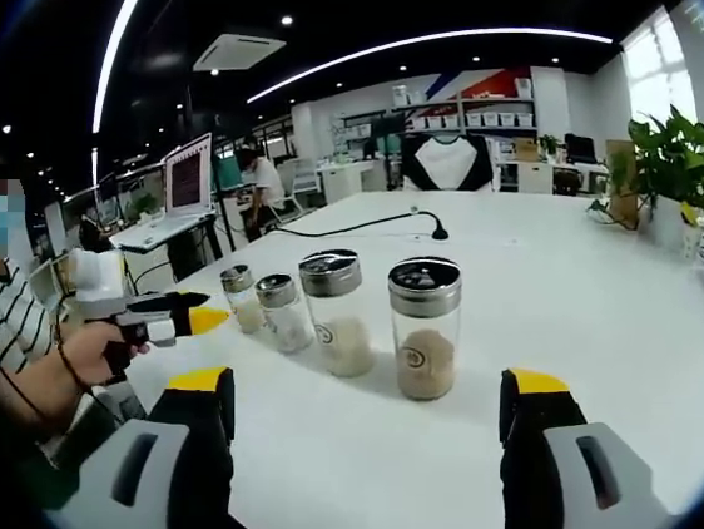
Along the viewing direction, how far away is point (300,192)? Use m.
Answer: 3.606
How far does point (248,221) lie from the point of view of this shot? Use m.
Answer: 2.300
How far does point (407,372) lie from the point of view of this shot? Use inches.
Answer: 7.9
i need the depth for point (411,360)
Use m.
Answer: 0.192
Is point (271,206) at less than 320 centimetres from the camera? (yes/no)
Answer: yes
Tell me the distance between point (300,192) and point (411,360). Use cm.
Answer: 367.0
